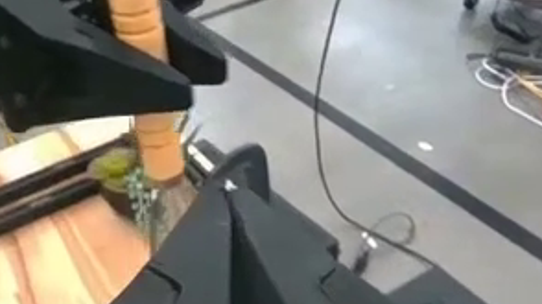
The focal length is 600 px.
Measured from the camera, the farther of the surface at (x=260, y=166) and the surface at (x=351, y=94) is the surface at (x=351, y=94).
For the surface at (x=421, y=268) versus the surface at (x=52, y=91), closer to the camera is the surface at (x=52, y=91).
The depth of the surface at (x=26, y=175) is 762 millimetres.
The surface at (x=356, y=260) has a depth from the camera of 1815 millimetres.
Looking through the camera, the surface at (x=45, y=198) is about 736 millimetres away.
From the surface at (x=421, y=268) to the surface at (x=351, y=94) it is 936 millimetres.
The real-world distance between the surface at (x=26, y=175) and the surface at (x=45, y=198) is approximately 52 millimetres.
